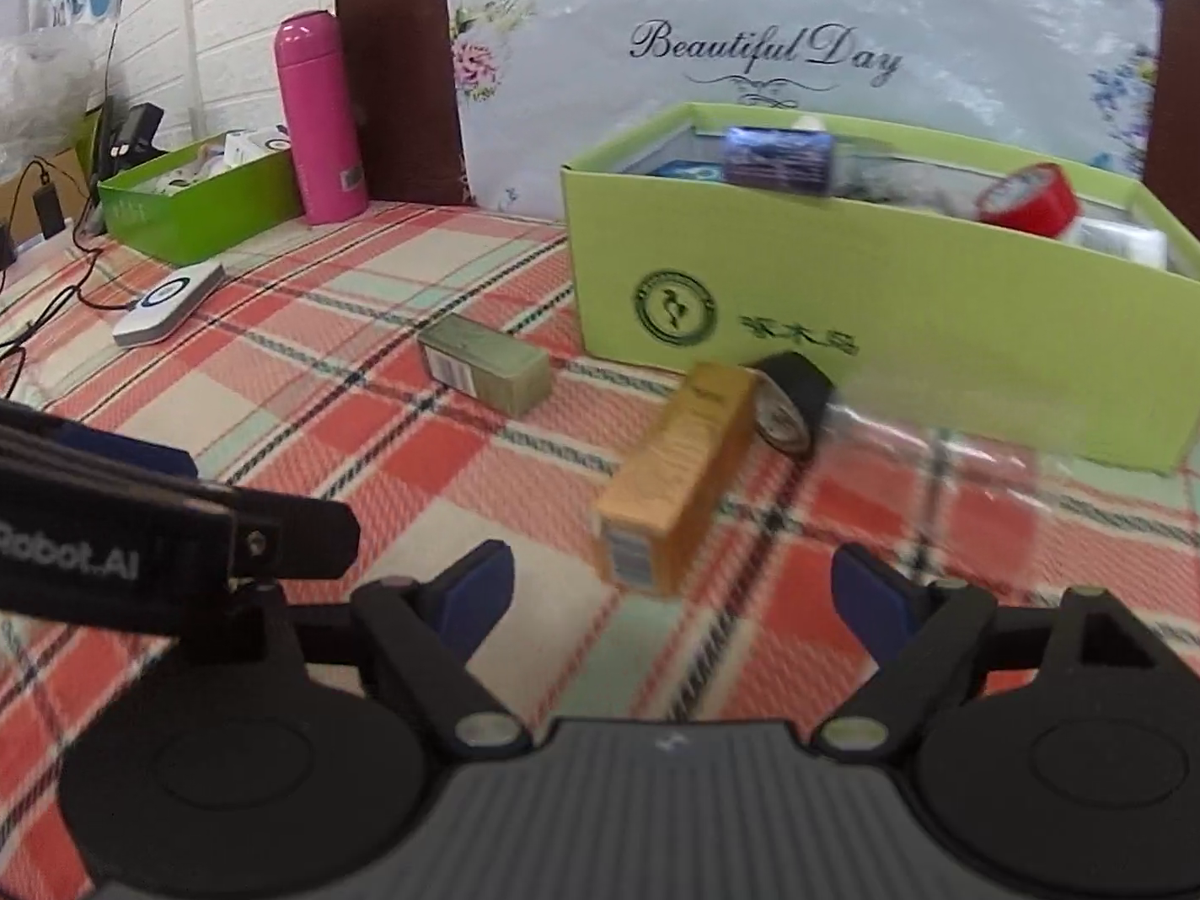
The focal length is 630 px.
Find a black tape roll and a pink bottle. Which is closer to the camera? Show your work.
Black tape roll: at (792, 389), depth ≈ 21.6 cm
Pink bottle: at (310, 62), depth ≈ 40.6 cm
Compare the depths: 21.6 < 40.6
Answer: black tape roll
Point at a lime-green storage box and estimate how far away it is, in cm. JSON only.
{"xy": [684, 271], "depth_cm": 23.9}
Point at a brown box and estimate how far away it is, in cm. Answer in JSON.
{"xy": [656, 507], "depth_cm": 16.9}
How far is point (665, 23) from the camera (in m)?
0.348
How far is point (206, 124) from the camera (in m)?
0.628
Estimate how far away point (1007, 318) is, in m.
0.200
